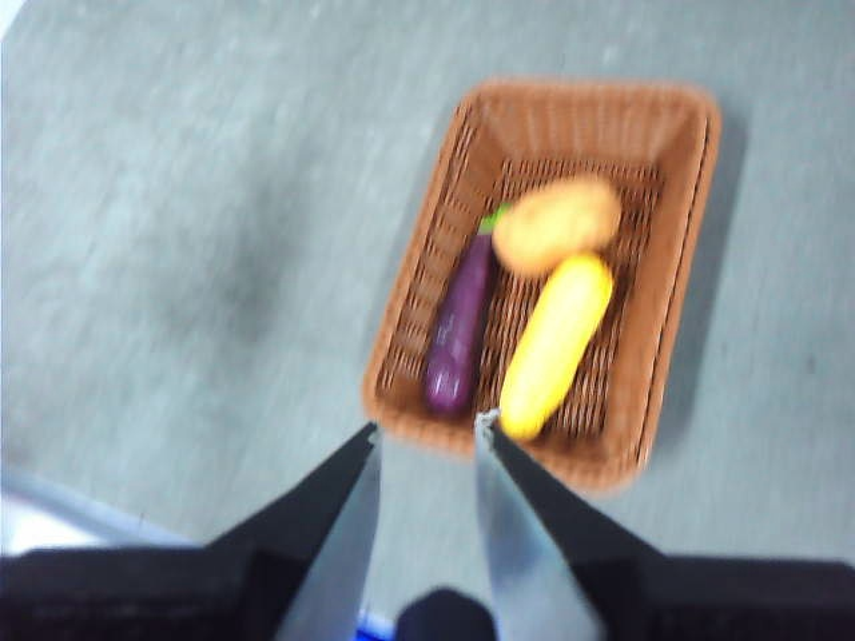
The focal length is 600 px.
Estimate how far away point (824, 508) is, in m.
0.374
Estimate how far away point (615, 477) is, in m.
0.352
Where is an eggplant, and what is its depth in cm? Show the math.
Location: (457, 327)
Edges: (443, 415), (477, 229)
Span in pixels = √((477 - 443)² + (415 - 229)²) = 189 px
Actual span ≈ 14.5 cm
Depth = focal length · actual span / span in pixels = 600 · 14.5 / 189 = 46.0 cm
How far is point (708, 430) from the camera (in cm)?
40.7
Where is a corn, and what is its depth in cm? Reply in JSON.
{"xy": [555, 345], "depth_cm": 40.4}
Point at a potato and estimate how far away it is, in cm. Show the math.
Location: (557, 225)
Edges: (494, 251), (619, 196)
Span in pixels = √((619 - 494)² + (251 - 196)²) = 137 px
Actual span ≈ 9.5 cm
Depth = focal length · actual span / span in pixels = 600 · 9.5 / 137 = 41.6 cm
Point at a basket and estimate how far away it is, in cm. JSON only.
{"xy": [675, 281], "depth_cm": 38.7}
